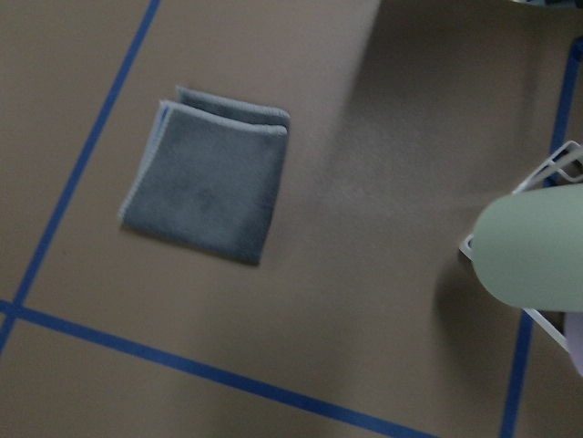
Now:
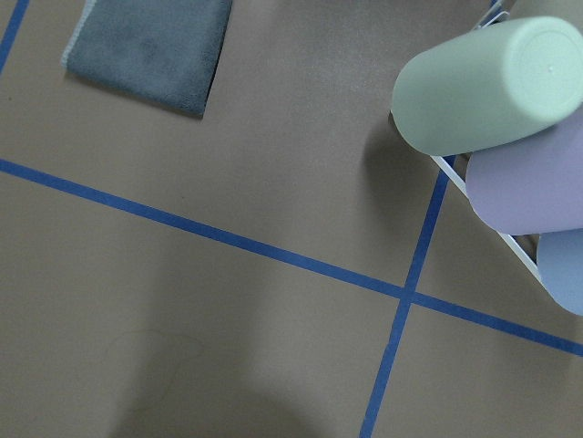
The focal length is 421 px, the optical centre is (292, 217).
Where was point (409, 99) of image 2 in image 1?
[493, 256]
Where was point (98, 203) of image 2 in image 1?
[150, 360]
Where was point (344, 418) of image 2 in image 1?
out of view
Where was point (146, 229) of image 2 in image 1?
[200, 390]
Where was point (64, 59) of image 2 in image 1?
[121, 214]
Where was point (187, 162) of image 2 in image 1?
[243, 313]
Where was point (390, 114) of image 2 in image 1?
[461, 254]
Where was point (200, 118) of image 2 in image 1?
[257, 264]
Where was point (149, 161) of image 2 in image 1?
[204, 313]
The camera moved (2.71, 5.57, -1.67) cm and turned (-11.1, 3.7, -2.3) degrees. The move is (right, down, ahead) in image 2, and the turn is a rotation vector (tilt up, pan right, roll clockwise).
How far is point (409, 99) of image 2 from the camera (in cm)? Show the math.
Match in image 1: (493, 256)
Lens distortion: small
With the camera's turn undone = (493, 256) rotated by (11.1, -3.7, 2.3) degrees = (460, 182)
Disparity in y = 182 − 99 = 83 px
Pixels from centre = 182 − 217 = -35 px
Depth = (focal length × move down − pixels from centre × move ahead) ÷ disparity = (421 × 5.57 − (-35) × (-1.67)) ÷ 83 = (2344.97 − 58.45) ÷ 83 = 2286.52 ÷ 83 = 27.5 cm
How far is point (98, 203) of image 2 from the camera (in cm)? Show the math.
Match in image 1: (150, 360)
Lens distortion: small
With the camera's turn undone = (150, 360) rotated by (11.1, -3.7, 2.3) degrees = (122, 270)
Disparity in y = 270 − 203 = 67 px
Pixels from centre = 270 − 217 = 53 px
Depth = (focal length × move down − pixels from centre × move ahead) ÷ disparity = (421 × 5.57 − 53 × (-1.67)) ÷ 67 = (2344.97 − (-88.51)) ÷ 67 = 2433.48 ÷ 67 = 36.3 cm
